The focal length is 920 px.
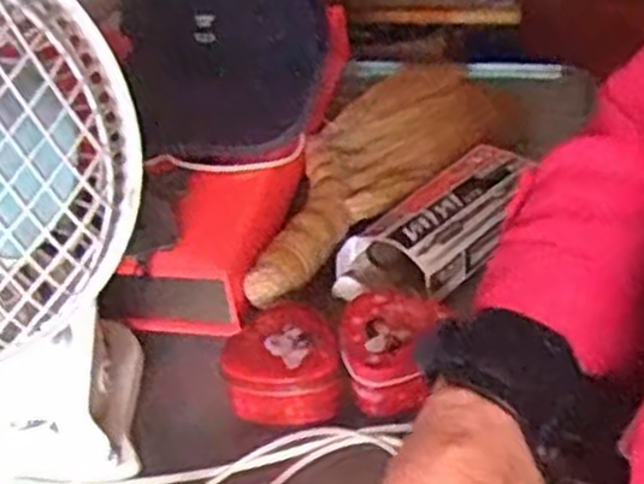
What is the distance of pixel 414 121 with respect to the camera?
794mm

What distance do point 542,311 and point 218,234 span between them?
34.0 cm

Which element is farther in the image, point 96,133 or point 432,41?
point 432,41

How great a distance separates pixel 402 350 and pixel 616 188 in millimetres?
220

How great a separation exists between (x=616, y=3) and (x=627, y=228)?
1.15 metres

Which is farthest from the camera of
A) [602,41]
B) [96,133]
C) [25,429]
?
[602,41]

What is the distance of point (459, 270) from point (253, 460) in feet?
0.64

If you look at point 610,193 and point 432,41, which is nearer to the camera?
point 610,193

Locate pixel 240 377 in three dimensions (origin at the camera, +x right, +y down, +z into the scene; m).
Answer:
(-0.047, 0.078, 0.532)

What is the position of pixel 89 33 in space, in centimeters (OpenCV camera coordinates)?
(-9.5, -8.6, 37.8)

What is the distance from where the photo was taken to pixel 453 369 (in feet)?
1.05

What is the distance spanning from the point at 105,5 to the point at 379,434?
2.237 feet

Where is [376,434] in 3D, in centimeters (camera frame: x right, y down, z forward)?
(3.1, 11.0, 53.0)

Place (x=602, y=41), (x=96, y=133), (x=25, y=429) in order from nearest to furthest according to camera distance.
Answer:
(x=96, y=133)
(x=25, y=429)
(x=602, y=41)

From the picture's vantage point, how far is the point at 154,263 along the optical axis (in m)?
0.60

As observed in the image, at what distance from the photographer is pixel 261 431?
0.57 metres

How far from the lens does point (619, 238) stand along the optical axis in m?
0.33

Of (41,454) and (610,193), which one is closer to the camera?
(610,193)

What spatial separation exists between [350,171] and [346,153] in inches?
1.25

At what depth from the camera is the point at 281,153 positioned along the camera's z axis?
0.70 metres

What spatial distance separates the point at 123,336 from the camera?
59.3 cm

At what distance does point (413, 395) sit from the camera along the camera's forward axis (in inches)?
21.32

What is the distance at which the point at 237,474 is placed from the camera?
51.1cm
